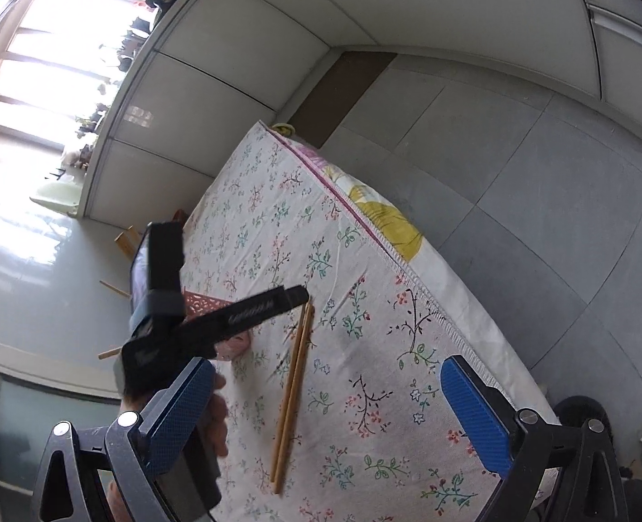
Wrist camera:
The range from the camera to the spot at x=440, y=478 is 0.14 meters.
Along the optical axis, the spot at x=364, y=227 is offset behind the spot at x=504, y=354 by 0.11 meters.
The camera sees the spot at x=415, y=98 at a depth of 0.68 meters.
